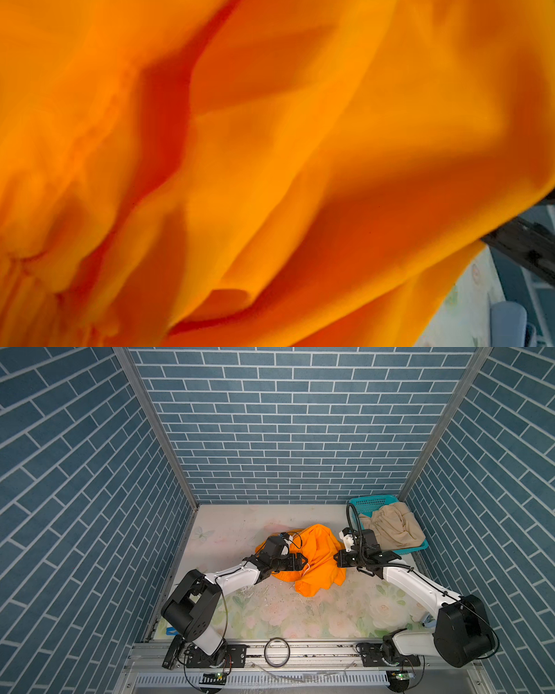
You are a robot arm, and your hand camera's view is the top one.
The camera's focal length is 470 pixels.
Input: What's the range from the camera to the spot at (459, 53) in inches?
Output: About 6.4 inches.
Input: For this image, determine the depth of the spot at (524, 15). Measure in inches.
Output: About 6.4 inches.
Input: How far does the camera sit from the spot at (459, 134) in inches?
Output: About 6.5 inches.
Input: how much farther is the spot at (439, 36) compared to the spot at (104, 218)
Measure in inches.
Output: About 2.5 inches.
